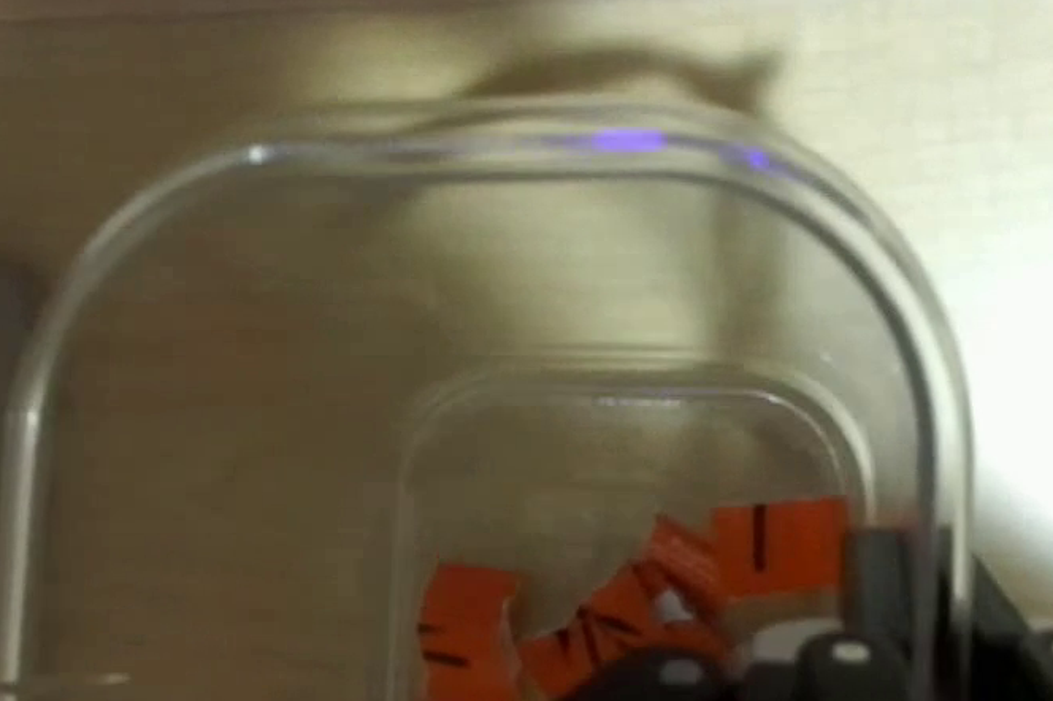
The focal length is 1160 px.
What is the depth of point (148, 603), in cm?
25.6
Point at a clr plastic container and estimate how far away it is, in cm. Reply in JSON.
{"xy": [457, 333], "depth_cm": 24.9}
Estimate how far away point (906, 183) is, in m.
0.233
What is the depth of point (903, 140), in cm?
23.3
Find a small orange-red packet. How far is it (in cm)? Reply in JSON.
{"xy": [463, 619], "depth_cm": 23.9}
